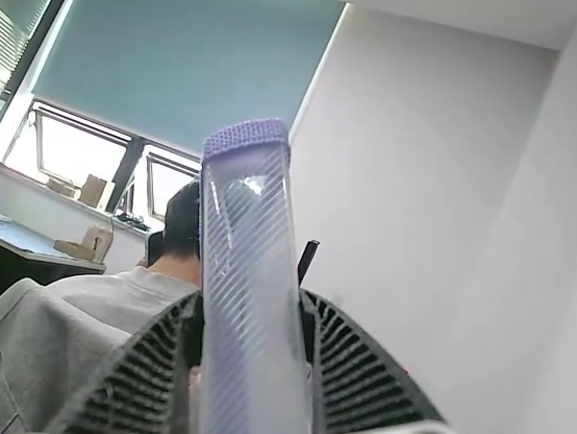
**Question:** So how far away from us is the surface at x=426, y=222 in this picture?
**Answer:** 6.7 ft

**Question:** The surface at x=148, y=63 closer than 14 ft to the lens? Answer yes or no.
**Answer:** yes

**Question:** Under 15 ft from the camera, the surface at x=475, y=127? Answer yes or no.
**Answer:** yes

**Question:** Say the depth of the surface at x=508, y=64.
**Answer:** 6.7 ft

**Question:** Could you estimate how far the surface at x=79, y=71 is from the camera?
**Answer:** 8.7 ft

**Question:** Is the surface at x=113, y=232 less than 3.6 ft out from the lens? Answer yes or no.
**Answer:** no

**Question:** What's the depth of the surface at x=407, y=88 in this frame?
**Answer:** 7.0 ft

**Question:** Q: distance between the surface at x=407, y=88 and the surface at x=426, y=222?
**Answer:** 2.0 ft

